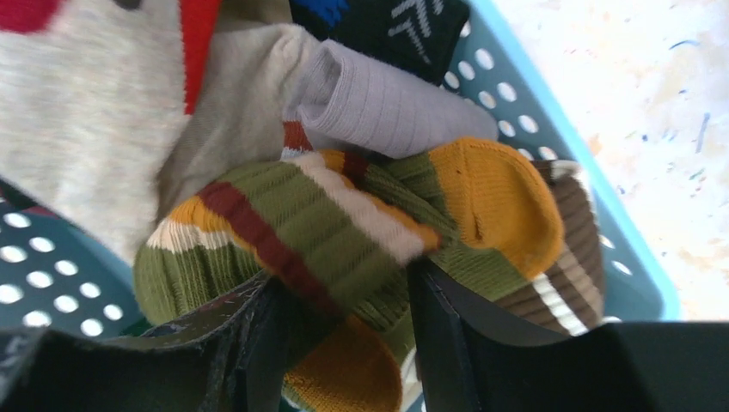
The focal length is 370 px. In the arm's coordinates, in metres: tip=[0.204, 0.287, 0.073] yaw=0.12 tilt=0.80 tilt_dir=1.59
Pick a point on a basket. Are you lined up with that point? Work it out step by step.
Basket: at (516, 95)
Going straight down, the gripper lands at: (354, 259)
Offset right in the image ≈ 0.057 m
Offset up in the image ≈ 0.064 m
Image right, in the arm's axes = (cos(yaw), sin(yaw)) = (cos(0.12), sin(0.12)) = (0.993, 0.120)
Image up, in the arm's axes = (-sin(yaw), cos(yaw)) = (-0.120, 0.993)
Move = offset right × image right + offset up × image up = 0.057 × (0.993, 0.120) + 0.064 × (-0.120, 0.993) = (0.049, 0.070) m
New position = tip + move = (0.204, 0.287) + (0.049, 0.070) = (0.253, 0.357) m
Length of the move = √(0.049² + 0.070²) = 0.085 m
Lined up (within 0.02 m)? 0.085 ≥ 0.02, so no
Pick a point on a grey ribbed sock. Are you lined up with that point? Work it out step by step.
Grey ribbed sock: at (387, 106)
Going straight down, the gripper lands at: (354, 259)
Offset right in the image ≈ 0.007 m
Offset up in the image ≈ 0.055 m
Image right, in the arm's axes = (cos(yaw), sin(yaw)) = (cos(0.12), sin(0.12)) = (0.993, 0.120)
Image up, in the arm's axes = (-sin(yaw), cos(yaw)) = (-0.120, 0.993)
Move = offset right × image right + offset up × image up = 0.007 × (0.993, 0.120) + 0.055 × (-0.120, 0.993) = (0.000, 0.055) m
New position = tip + move = (0.204, 0.287) + (0.000, 0.055) = (0.204, 0.342) m
Length of the move = √(0.000² + 0.055²) = 0.055 m
Lined up (within 0.02 m)? 0.055 ≥ 0.02, so no
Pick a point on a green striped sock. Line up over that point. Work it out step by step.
Green striped sock: at (344, 215)
Going straight down, the gripper lands at: (354, 259)
Offset right in the image ≈ -0.007 m
Offset up in the image ≈ 0.021 m
Image right, in the arm's axes = (cos(yaw), sin(yaw)) = (cos(0.12), sin(0.12)) = (0.993, 0.120)
Image up, in the arm's axes = (-sin(yaw), cos(yaw)) = (-0.120, 0.993)
Move = offset right × image right + offset up × image up = -0.007 × (0.993, 0.120) + 0.021 × (-0.120, 0.993) = (-0.009, 0.020) m
New position = tip + move = (0.204, 0.287) + (-0.009, 0.020) = (0.195, 0.307) m
Length of the move = √((-0.009)² + 0.020²) = 0.022 m
Lined up before the move (within 0.02 m)? 0.022 ≥ 0.02, so no
